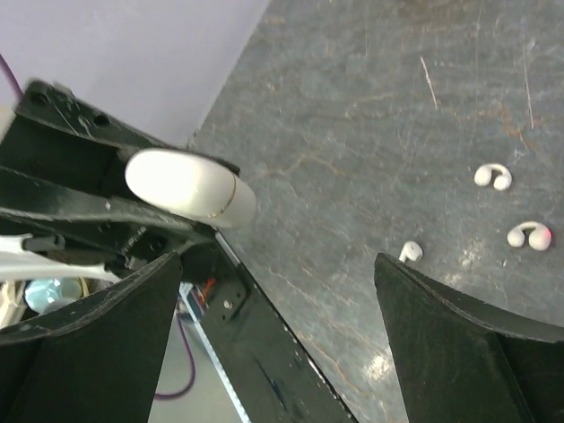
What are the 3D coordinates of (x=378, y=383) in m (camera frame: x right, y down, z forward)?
(0.092, 0.163, 0.329)

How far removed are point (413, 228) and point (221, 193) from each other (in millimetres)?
258

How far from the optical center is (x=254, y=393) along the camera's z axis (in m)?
0.421

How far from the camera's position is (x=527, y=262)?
10.79 inches

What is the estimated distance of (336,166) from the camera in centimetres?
42.4

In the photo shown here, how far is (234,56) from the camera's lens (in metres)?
0.705

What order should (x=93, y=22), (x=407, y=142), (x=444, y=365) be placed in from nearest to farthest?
1. (x=444, y=365)
2. (x=407, y=142)
3. (x=93, y=22)

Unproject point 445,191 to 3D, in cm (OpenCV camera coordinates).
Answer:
(15.4, -1.9, 33.0)

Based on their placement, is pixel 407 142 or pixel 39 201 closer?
pixel 39 201

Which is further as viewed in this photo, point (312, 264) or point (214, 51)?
point (214, 51)

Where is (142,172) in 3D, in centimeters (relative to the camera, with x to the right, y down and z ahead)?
(-5.6, -1.5, 13.9)

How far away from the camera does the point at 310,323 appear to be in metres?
0.396

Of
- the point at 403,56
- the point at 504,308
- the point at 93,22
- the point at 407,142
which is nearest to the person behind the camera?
the point at 504,308

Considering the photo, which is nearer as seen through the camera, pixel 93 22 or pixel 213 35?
pixel 93 22

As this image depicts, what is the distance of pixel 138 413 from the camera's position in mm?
105

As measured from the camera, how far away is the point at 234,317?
0.475 metres

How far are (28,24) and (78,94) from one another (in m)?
0.114

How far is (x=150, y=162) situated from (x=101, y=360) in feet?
0.256

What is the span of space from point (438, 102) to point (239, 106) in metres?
0.337

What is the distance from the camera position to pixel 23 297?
95.5 cm

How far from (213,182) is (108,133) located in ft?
0.271

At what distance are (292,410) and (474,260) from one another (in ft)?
0.812

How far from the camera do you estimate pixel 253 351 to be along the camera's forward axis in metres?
0.438
